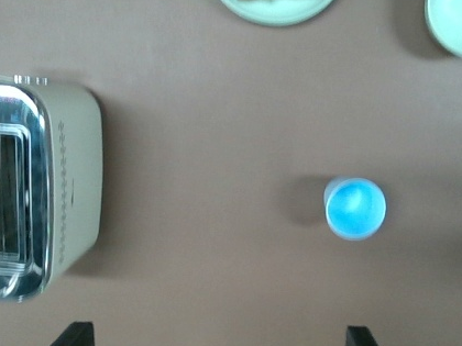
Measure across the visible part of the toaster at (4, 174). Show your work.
Physical span ≈ 24.9 cm
Opposite edges: (4, 76), (4, 298)
Span in pixels = 298 − 76 = 222 px
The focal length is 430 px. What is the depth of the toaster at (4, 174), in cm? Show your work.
Depth = focal length × physical span ÷ span in pixels = 430 × 24.9 ÷ 222 = 48.2 cm
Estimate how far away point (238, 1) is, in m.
0.568
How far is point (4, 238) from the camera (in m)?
0.483
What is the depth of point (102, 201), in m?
0.641
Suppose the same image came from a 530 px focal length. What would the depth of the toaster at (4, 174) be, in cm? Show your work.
Depth = focal length × physical span ÷ span in pixels = 530 × 24.9 ÷ 222 = 59.4 cm
